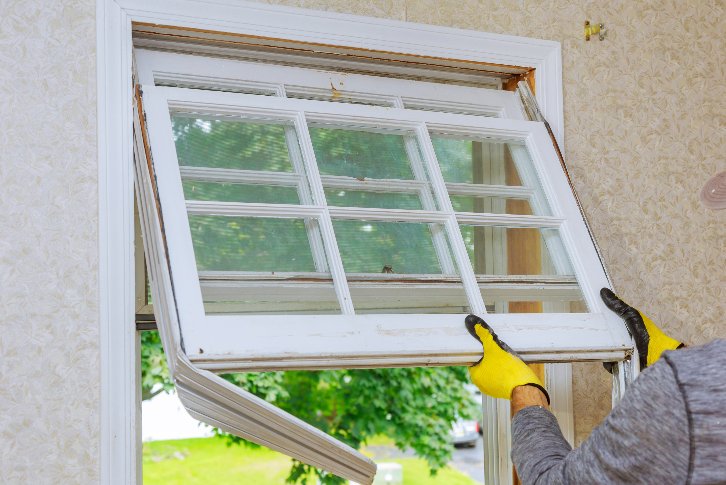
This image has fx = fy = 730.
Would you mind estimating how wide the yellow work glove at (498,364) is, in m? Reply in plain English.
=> The yellow work glove at (498,364) is roughly 0.09 m across.
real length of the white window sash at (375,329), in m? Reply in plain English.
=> The actual length of the white window sash at (375,329) is close to 0.87 m.
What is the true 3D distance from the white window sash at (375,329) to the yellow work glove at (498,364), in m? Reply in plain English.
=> The 3D distance between the white window sash at (375,329) and the yellow work glove at (498,364) comes to 0.22 m.
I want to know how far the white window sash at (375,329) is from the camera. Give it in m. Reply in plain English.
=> The white window sash at (375,329) appears at a camera distance of 1.27 m.
